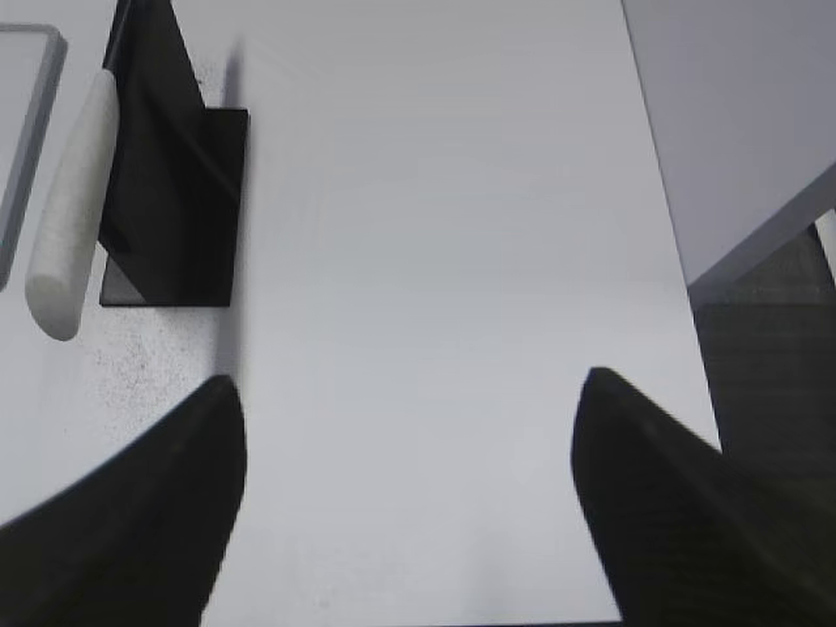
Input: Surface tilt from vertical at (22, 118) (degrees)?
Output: around 87 degrees
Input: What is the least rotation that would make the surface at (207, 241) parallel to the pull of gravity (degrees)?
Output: around 85 degrees
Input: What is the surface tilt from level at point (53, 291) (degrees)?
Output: around 50 degrees
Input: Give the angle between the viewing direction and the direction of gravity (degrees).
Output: around 22 degrees
